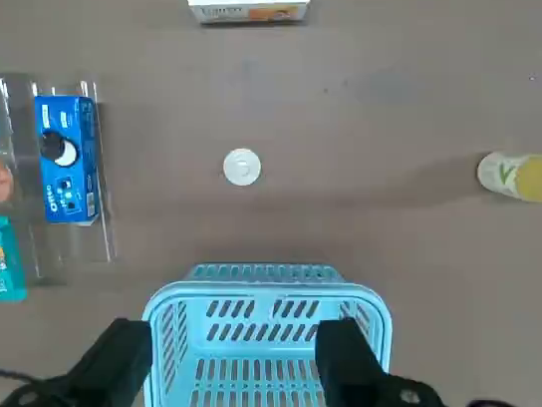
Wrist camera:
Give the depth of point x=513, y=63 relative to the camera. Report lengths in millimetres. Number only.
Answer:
612
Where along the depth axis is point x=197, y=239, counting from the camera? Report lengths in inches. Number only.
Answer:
25.5
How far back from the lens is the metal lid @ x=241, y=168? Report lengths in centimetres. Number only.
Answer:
61.7
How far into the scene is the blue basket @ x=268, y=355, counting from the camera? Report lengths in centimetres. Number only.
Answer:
68.0
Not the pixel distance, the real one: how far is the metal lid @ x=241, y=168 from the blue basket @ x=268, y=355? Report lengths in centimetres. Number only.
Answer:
33.5
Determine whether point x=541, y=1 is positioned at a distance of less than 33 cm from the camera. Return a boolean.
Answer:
false
